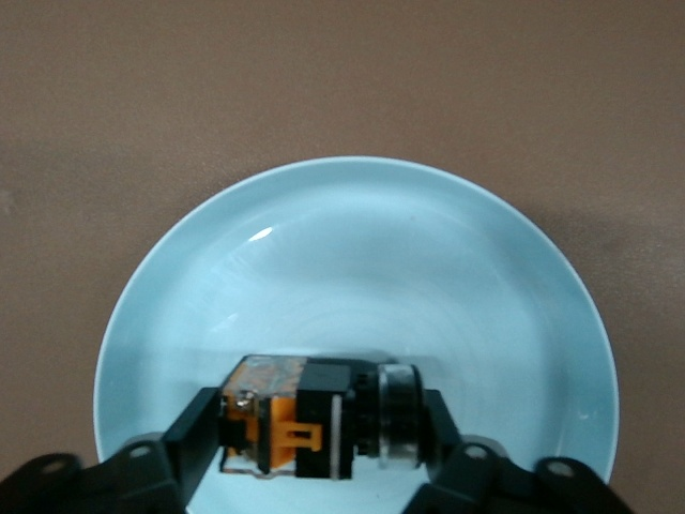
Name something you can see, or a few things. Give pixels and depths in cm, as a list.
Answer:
- orange switch (315,419): 12.7 cm

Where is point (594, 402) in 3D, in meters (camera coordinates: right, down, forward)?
(0.088, 0.050, 0.146)

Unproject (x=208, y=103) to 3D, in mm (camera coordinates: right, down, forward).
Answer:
(-53, -60, 157)

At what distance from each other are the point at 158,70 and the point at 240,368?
11.6 cm

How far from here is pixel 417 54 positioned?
0.154m

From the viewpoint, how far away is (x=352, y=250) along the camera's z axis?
0.152 m

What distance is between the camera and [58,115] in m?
0.159

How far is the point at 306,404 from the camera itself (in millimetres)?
127

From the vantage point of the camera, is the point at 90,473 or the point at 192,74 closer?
the point at 90,473

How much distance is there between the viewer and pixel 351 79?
0.510 ft

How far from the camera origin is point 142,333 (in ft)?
0.498

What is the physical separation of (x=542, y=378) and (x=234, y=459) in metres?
0.112

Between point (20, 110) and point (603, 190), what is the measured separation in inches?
8.89

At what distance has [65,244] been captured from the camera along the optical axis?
0.535 feet

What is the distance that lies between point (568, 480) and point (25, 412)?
19.9 cm

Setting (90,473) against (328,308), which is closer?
(90,473)

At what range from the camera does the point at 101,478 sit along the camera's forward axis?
0.105 m
